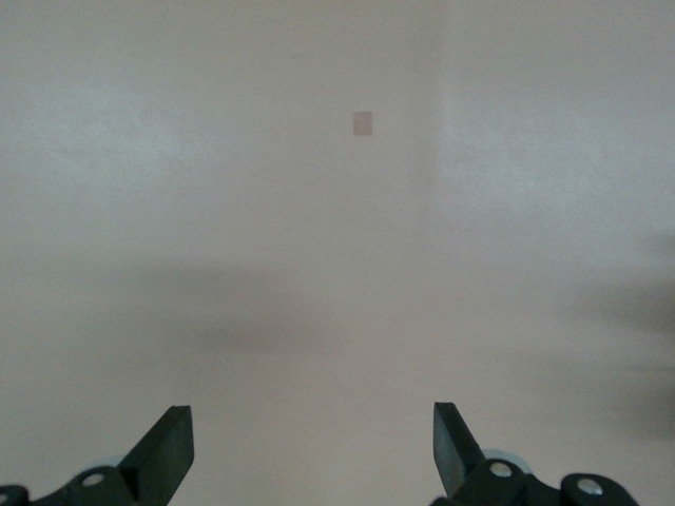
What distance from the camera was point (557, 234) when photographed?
521 mm

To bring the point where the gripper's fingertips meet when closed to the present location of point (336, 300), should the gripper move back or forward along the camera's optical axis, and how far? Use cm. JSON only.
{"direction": "forward", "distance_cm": 38.0}

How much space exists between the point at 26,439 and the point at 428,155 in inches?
27.29

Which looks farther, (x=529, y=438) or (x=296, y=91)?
(x=529, y=438)

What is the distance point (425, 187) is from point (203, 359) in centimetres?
38.0

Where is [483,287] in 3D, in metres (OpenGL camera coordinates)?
(0.186, -0.039, -0.533)

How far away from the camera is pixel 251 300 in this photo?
1.806 ft

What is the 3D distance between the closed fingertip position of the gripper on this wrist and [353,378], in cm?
40.5

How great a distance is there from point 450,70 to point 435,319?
1.044 ft

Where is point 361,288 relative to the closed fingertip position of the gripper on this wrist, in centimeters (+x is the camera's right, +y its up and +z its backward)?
(3.7, 2.2, -37.7)

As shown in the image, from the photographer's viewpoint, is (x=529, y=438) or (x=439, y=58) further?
(x=529, y=438)

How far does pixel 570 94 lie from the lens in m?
0.501

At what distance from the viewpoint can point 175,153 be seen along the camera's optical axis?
0.534 m

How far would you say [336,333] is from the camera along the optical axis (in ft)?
1.802

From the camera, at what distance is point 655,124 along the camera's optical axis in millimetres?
500

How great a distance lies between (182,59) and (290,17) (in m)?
0.148

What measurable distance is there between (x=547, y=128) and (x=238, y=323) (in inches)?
18.59

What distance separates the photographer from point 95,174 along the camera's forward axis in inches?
21.35

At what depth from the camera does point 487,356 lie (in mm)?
542

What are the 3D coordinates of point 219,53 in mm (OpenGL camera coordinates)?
(-154, 261, -518)

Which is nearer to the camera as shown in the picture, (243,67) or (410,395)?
(243,67)

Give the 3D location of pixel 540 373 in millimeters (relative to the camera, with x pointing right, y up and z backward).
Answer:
(266, -155, -541)

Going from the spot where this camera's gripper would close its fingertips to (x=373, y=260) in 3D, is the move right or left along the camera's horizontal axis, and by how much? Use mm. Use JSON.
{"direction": "right", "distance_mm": 54}

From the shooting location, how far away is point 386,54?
1.665 ft

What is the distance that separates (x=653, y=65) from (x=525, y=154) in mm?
180
